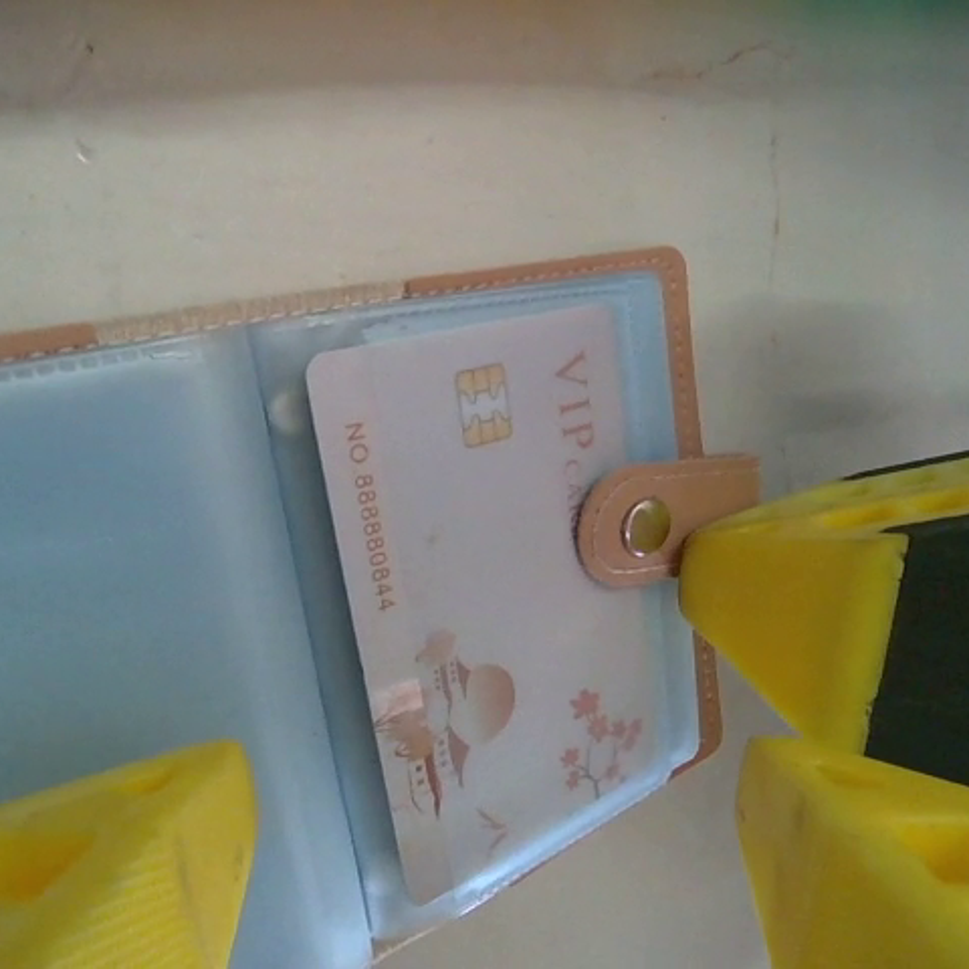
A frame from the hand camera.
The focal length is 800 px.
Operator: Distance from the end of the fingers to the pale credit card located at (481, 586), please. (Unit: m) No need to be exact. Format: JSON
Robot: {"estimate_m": 0.04}
